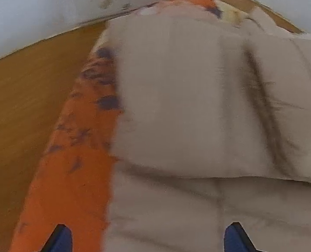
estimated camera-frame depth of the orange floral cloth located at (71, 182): 7.3 inches
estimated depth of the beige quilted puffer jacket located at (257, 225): 7.2 inches
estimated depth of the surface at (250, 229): 7.1 inches
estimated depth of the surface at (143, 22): 10.8 inches
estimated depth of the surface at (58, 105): 9.7 inches
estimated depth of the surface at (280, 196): 7.9 inches
